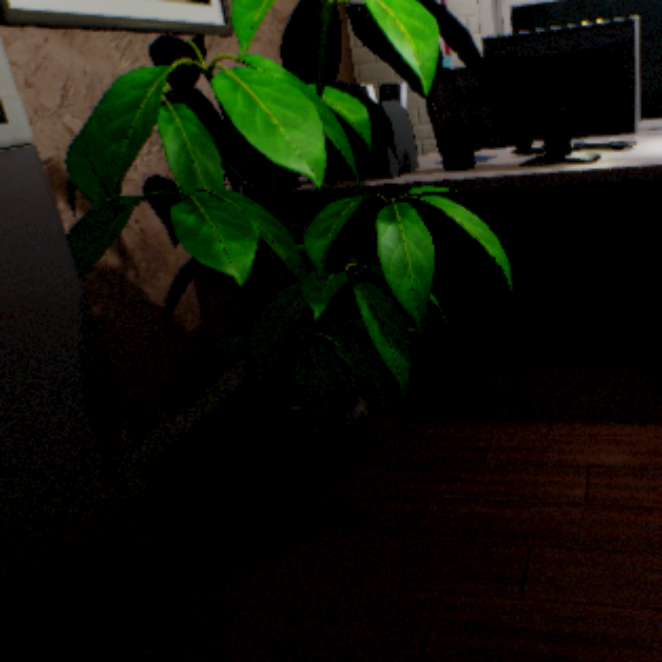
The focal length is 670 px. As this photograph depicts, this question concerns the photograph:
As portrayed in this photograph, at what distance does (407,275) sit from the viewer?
1.75 metres

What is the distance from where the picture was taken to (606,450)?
212 centimetres

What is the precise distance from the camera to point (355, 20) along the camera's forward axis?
2.10m

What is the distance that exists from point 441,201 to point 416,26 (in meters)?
0.45

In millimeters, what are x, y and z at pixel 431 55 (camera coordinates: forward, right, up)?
(1624, 249, 635)

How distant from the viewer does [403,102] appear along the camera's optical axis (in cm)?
258

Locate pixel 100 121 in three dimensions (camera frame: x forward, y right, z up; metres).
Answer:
(1.72, -0.51, 0.47)

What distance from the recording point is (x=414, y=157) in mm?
2647

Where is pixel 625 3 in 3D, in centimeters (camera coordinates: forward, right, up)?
(404, 181, 198)

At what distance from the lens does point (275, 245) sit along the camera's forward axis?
1.90 m

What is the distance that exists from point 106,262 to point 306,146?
1178 mm

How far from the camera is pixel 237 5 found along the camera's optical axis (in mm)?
1712

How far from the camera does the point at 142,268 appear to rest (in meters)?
2.66

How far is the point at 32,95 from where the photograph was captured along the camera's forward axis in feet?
7.41
